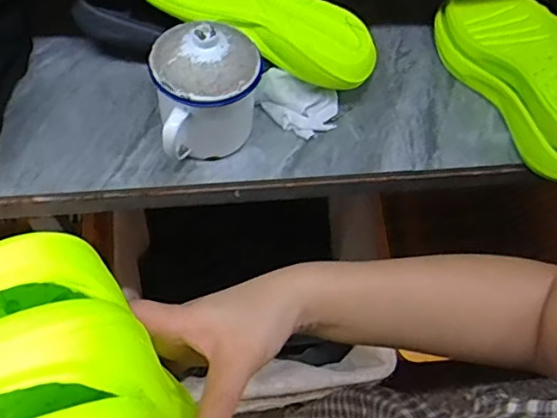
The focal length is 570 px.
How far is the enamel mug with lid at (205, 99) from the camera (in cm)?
56.8
